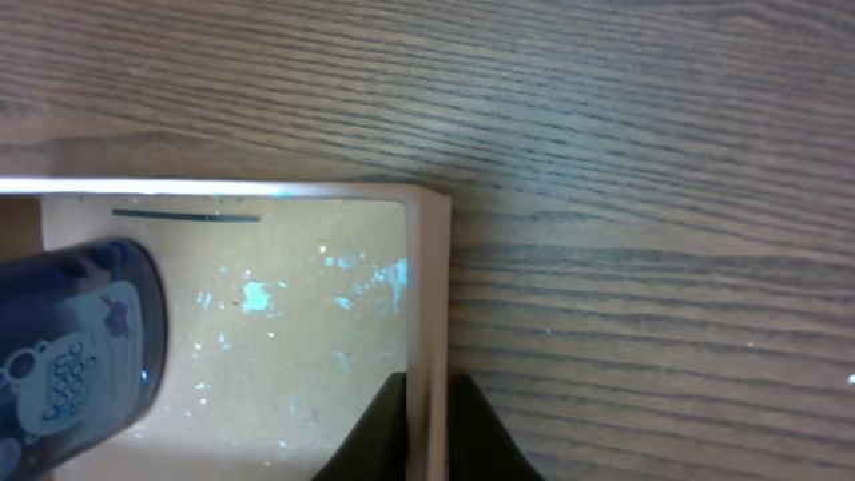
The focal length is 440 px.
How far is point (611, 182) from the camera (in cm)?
16.6
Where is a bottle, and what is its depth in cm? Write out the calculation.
Position in the image: (82, 293)
Endpoints: (83, 245), (83, 449)
Size in the image = 449 − 245 = 204 px
Real size ≈ 7.4 cm
Distance = focal length × real size / size in the image = 440 × 7.4 / 204 = 16.0 cm
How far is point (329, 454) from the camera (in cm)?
18.5
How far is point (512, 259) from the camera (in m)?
0.173
